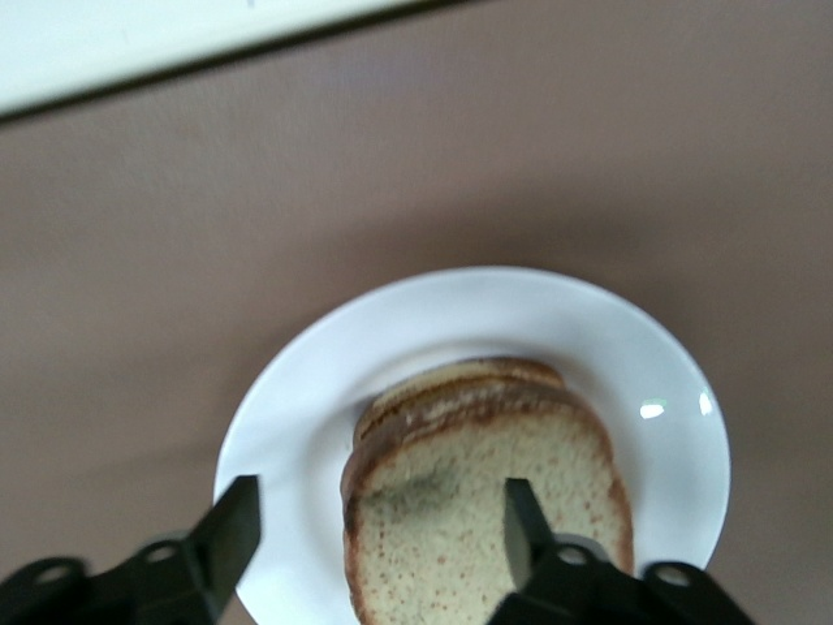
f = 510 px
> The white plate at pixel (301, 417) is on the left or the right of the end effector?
left
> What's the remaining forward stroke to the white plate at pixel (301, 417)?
around 4.6 centimeters
